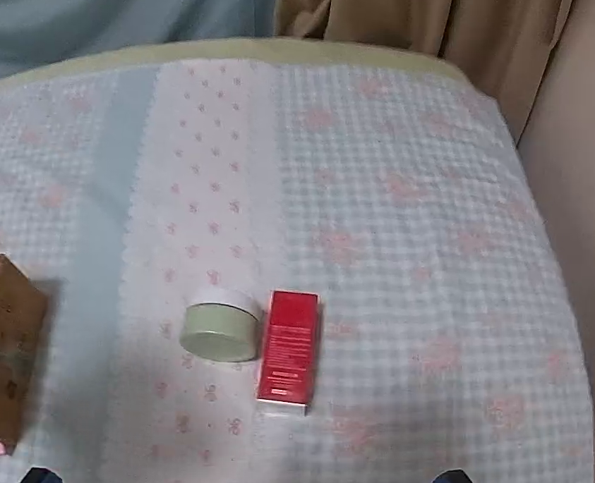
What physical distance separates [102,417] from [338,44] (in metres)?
0.696

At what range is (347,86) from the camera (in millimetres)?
656

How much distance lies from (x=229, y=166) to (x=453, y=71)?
482 mm

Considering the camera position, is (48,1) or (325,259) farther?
(48,1)

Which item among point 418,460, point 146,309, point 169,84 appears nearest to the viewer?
point 418,460

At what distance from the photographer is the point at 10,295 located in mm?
360

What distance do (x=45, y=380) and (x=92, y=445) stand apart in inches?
3.54

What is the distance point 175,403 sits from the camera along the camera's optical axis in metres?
0.380

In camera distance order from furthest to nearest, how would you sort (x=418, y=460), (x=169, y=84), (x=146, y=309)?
(x=169, y=84)
(x=146, y=309)
(x=418, y=460)

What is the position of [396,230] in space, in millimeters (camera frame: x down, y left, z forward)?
(-16, -114, 499)

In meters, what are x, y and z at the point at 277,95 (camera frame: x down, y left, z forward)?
(-0.219, 0.024, 0.630)

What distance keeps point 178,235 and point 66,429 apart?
0.798 feet

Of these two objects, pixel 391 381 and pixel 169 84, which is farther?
pixel 169 84

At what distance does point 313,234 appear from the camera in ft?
1.600

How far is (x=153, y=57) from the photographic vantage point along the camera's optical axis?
67.6 centimetres

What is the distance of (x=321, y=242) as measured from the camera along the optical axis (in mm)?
482

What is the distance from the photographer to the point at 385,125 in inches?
23.99

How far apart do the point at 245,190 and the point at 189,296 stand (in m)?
0.153

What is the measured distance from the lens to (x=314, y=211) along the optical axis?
0.507 metres

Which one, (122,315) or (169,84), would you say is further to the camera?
(169,84)

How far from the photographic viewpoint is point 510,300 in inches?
17.83

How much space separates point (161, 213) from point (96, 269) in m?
0.102

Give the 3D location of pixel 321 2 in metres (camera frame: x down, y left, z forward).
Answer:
(-0.454, -0.057, 0.738)
